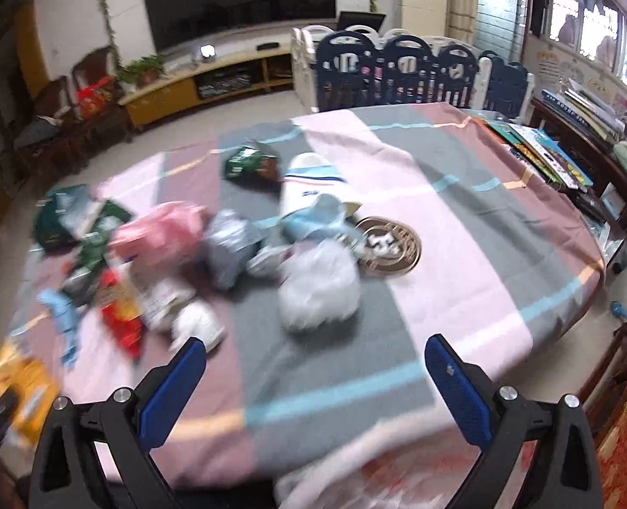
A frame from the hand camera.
* **point (465, 327) distance from lens:** 0.215m
* **point (481, 353) distance to camera:** 0.197m
* **camera range to point (479, 348):** 0.200m
